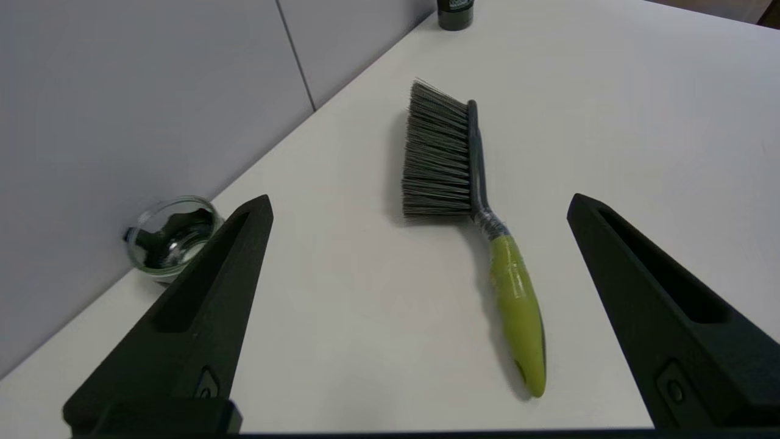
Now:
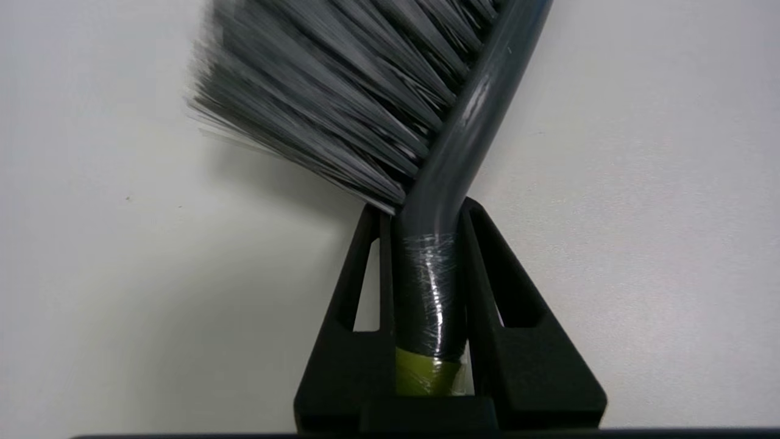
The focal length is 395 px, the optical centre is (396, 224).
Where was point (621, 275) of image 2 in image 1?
[563, 262]
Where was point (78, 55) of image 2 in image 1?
[329, 183]
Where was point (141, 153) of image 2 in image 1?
[363, 221]
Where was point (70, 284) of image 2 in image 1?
[338, 269]
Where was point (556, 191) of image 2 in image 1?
[537, 233]
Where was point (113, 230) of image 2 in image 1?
[354, 249]
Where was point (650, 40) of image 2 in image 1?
[570, 181]
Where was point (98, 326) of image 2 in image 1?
[353, 284]
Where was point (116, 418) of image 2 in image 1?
[365, 316]
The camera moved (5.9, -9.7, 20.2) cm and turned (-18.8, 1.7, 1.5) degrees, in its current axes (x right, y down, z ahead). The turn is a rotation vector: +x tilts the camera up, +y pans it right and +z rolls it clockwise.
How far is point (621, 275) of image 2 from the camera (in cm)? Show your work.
Match in image 1: (563, 262)
Lens distortion: small
Corrected for the turn = (563, 262) rotated by (18.8, -1.7, -1.5) degrees = (552, 127)
Parallax in y = 127 - 275 = -148 px
Pixels from centre = 127 - 224 = -97 px
Depth = (focal length × move down - pixels from centre × move ahead) / parallax = (395 × (-9.7) - (-97) × 20.2) / (-148) = (-3831.5 - (-1959.4)) / (-148) = -1872.1 / (-148) = 12.6 cm
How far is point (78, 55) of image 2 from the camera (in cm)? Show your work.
Match in image 1: (329, 183)
Lens distortion: small
Corrected for the turn = (329, 183) rotated by (18.8, -1.7, -1.5) degrees = (307, 44)
Parallax in x = 307 - 78 = 229 px
Pixels from centre = 307 - 396 = -89 px
Depth = (focal length × move right - pixels from centre × move ahead) / parallax = (395 × 5.9 - (-89) × 20.2) / 229 = (2330.5 - (-1797.8)) / 229 = 4128.3 / 229 = 18.0 cm
